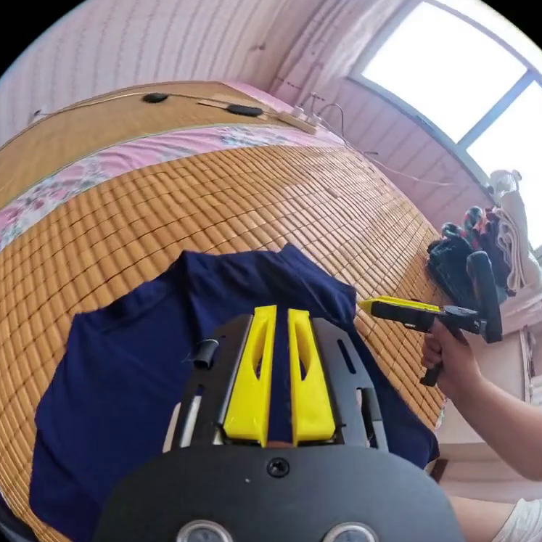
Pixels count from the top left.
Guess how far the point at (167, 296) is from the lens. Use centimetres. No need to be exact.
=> ~27 cm
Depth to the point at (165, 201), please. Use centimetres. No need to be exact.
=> ~37 cm
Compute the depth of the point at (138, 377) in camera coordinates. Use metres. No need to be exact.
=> ~0.20 m
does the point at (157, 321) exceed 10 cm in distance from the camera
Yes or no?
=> yes
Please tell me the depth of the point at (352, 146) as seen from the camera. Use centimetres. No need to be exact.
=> ~103 cm
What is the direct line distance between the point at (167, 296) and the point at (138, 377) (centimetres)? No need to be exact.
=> ~12 cm
